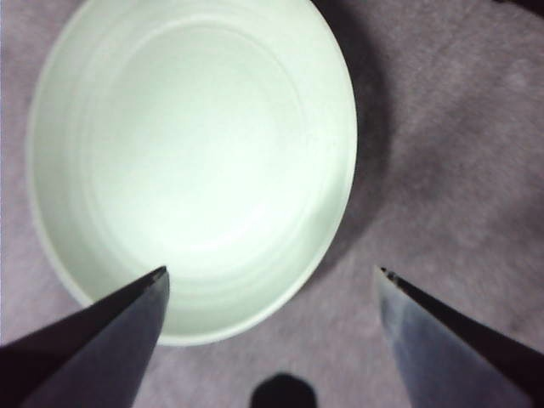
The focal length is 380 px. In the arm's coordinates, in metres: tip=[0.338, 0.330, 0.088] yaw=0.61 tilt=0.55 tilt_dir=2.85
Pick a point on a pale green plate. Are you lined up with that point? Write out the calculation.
Pale green plate: at (188, 153)
Spot straight below the gripper: (308, 265)
Offset right in the picture ≈ -0.081 m
Offset up in the picture ≈ 0.058 m
Picture right, in the arm's axes = (cos(yaw), sin(yaw)) = (cos(0.61), sin(0.61)) = (0.820, 0.573)
Picture up, in the arm's axes = (-sin(yaw), cos(yaw)) = (-0.573, 0.820)
Move = offset right * picture right + offset up * picture up = -0.081 * (0.820, 0.573) + 0.058 * (-0.573, 0.820) = (-0.100, 0.001) m
Goal = tip + move = (0.338, 0.330) + (-0.100, 0.001) = (0.238, 0.331) m
Distance to move = sqrt((-0.100)^2 + 0.001^2) = 0.100 m
Lined up (within 0.02 m)? 0.100 >= 0.02, so no
